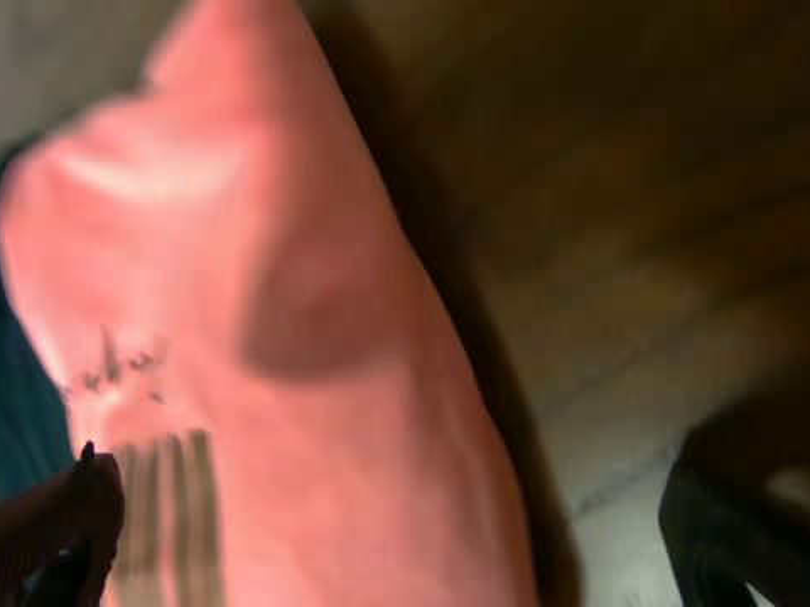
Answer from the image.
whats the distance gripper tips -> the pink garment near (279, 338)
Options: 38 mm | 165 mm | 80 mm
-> 38 mm
